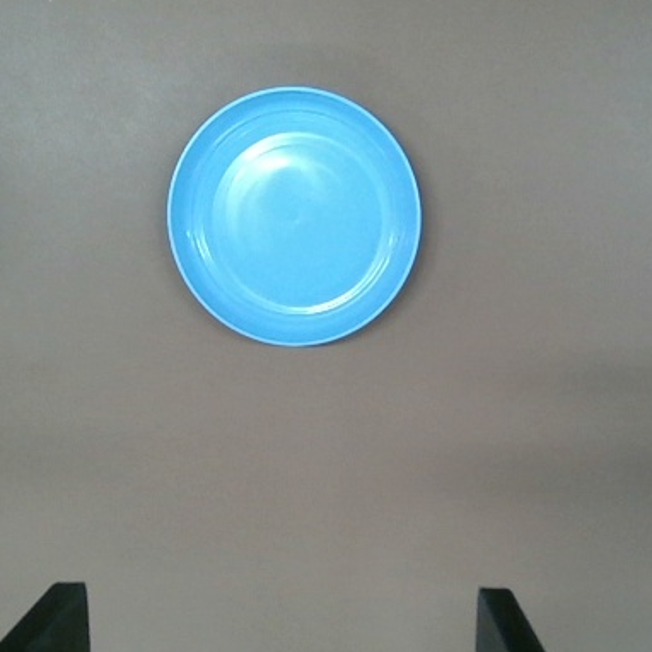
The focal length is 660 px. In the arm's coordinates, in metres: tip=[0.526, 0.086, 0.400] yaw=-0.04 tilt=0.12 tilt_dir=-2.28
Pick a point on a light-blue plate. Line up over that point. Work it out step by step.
Light-blue plate: pixel (296, 215)
Going straight down, the gripper lands at: (348, 335)
Gap right in the image ≈ -0.043 m
Gap up in the image ≈ 0.095 m
Image right, in the arm's axes = (cos(yaw), sin(yaw)) = (cos(-0.04), sin(-0.04)) = (0.999, -0.040)
Image up, in the arm's axes = (-sin(yaw), cos(yaw)) = (0.040, 0.999)
Move = gap right × image right + gap up × image up = -0.043 × (0.999, -0.040) + 0.095 × (0.040, 0.999) = (-0.039, 0.097) m
New position = tip + move = (0.526, 0.086) + (-0.039, 0.097) = (0.487, 0.183) m
Length of the move = √((-0.039)² + 0.097²) = 0.105 m
Lined up before the move (within 0.02 m)? 0.105 ≥ 0.02, so no
